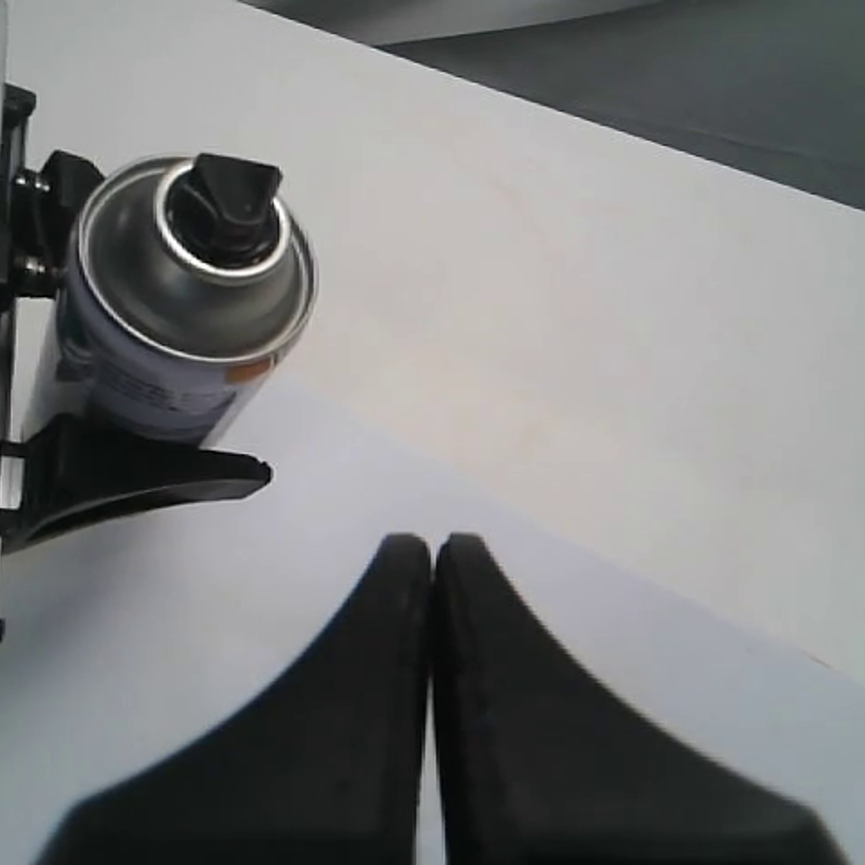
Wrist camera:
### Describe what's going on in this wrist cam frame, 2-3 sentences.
A spray can with a black nozzle is standing at the left, with black mechanical parts right up against it. The camera's own dark gripper fingers come in from the bottom, closed or nearly so, over a pale surface. A grey area is visible past the surface's edge at the top right.

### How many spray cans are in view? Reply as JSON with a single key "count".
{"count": 1}

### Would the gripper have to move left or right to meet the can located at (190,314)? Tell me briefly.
Left, judging by the image.

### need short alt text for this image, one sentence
A metal-topped spray can beside black mechanical parts on a pale surface, with dark gripper fingers in the foreground.

